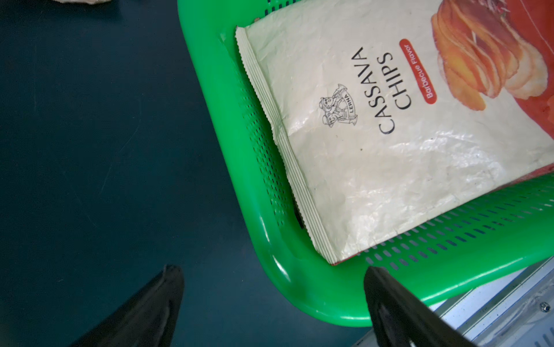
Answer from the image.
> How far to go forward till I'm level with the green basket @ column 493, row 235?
About 1.3 inches.
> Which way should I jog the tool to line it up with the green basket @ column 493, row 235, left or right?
Right.
